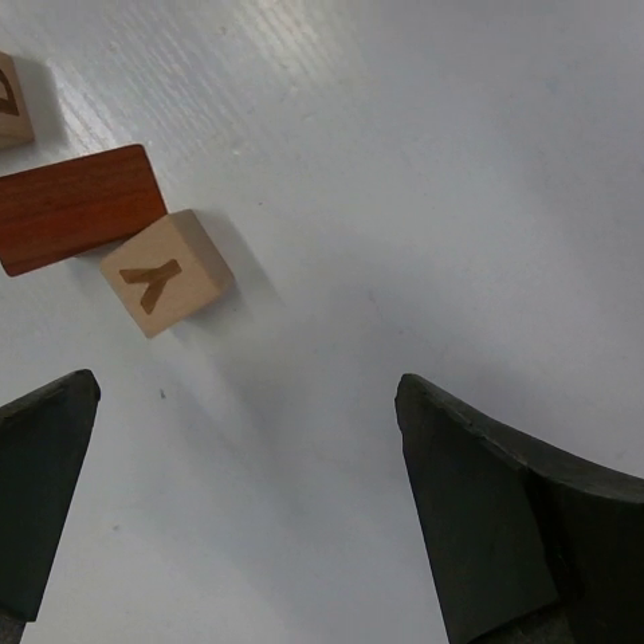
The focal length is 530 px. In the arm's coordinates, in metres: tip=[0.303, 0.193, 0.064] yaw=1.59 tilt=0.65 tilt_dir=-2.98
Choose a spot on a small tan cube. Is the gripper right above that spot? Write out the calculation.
Small tan cube: at (169, 271)
Spot straight below the gripper: (265, 335)
Error right in the image ≈ -0.026 m
Error up in the image ≈ 0.029 m
Image right, in the arm's axes = (cos(yaw), sin(yaw)) = (cos(1.59), sin(1.59)) = (-0.019, 1.000)
Image up, in the arm's axes = (-sin(yaw), cos(yaw)) = (-1.000, -0.019)
Move = error right * image right + error up * image up = -0.026 * (-0.019, 1.000) + 0.029 * (-1.000, -0.019) = (-0.029, -0.027) m
Target = tip + move = (0.303, 0.193) + (-0.029, -0.027) = (0.274, 0.166) m
Distance to move = sqrt((-0.029)^2 + (-0.027)^2) = 0.040 m
Lined up (within 0.02 m)? 0.040 >= 0.02, so no
